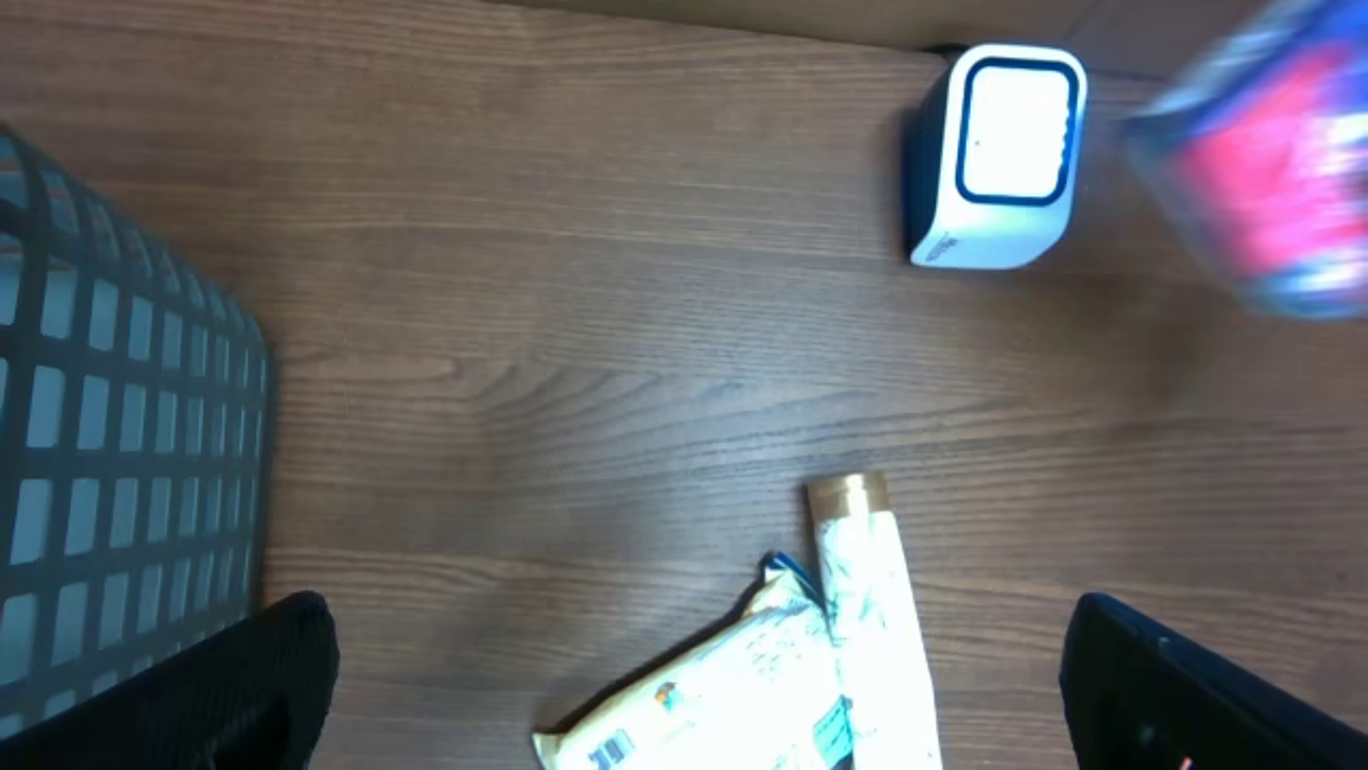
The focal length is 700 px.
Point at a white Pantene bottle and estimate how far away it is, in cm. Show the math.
Pixel: (866, 584)
Opposite edges: (832, 633), (916, 617)
Size in pixels = √((916 - 832)² + (633 - 617)²) = 86 px
Real size ≈ 5.0 cm
Depth = focal length · real size / size in pixels = 700 · 5.0 / 86 = 40.7 cm
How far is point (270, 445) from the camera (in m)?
0.43
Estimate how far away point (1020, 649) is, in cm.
45.9
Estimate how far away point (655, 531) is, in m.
0.45
